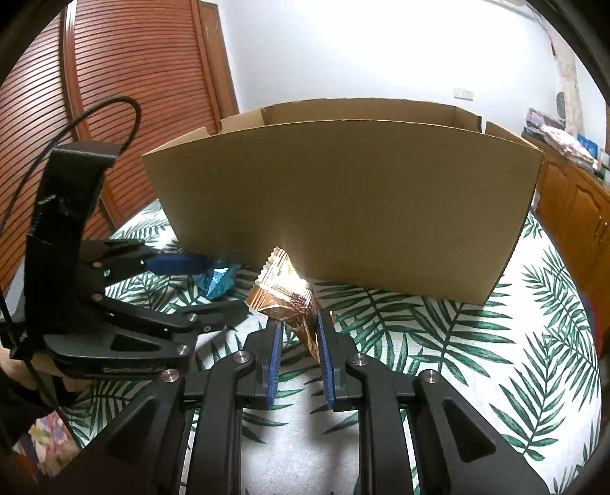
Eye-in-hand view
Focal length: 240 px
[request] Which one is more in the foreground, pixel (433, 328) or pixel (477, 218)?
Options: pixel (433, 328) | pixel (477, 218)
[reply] pixel (477, 218)
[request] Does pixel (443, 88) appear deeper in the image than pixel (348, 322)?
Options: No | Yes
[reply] Yes
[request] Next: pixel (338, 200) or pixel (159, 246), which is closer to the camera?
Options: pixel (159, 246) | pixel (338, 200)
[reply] pixel (338, 200)
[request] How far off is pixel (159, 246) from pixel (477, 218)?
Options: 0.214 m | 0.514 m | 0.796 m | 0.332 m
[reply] 0.332 m
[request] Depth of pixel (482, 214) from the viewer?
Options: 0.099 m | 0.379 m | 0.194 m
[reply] 0.099 m
